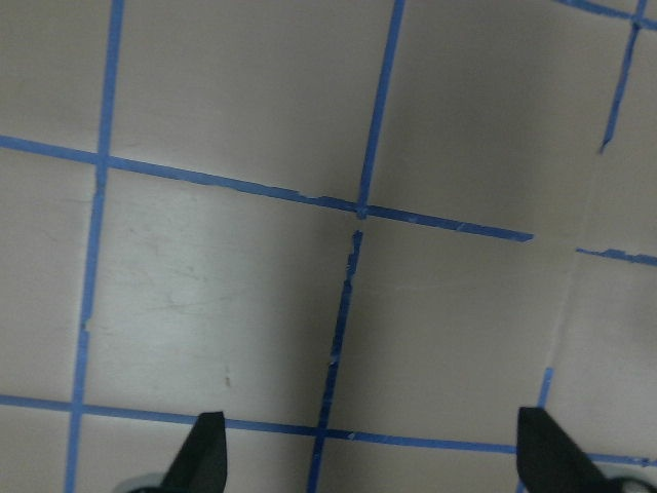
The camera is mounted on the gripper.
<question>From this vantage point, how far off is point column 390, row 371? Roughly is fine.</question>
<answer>around 51 centimeters</answer>
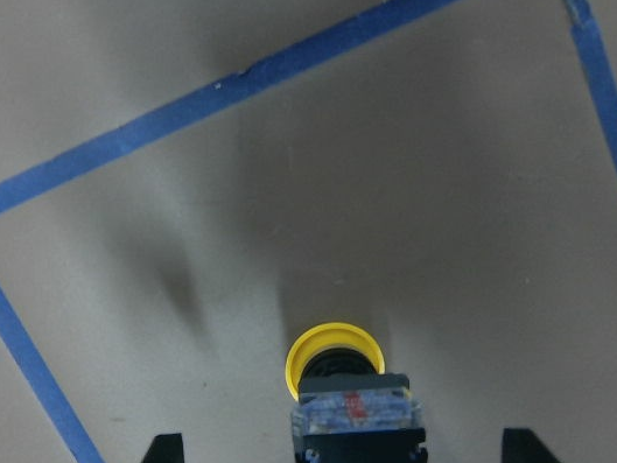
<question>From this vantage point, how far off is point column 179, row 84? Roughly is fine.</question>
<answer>around 20 centimeters</answer>
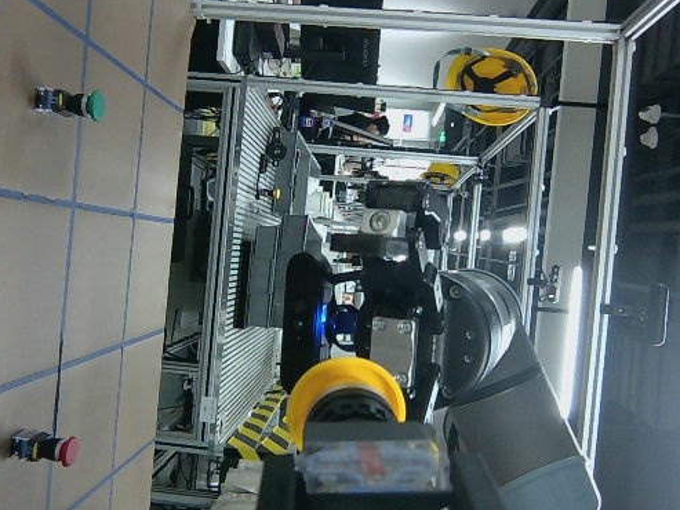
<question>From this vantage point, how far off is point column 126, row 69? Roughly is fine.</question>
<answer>around 107 centimeters</answer>
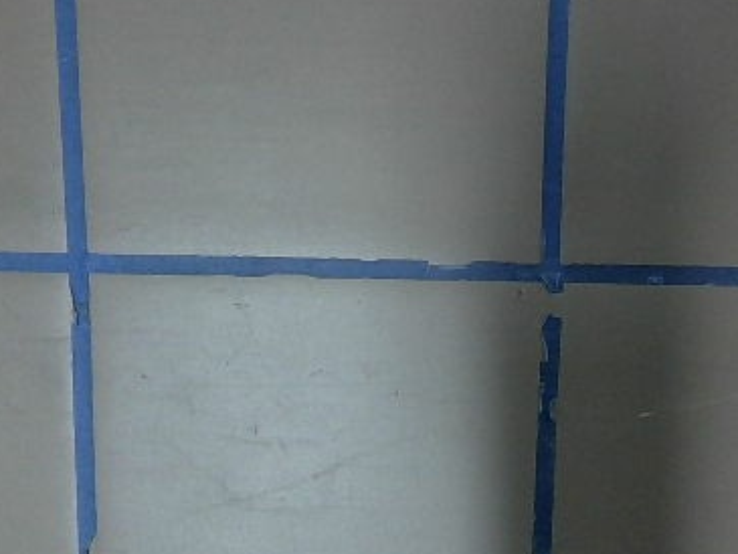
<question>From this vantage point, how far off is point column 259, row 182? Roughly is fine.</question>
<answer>around 48 centimeters</answer>
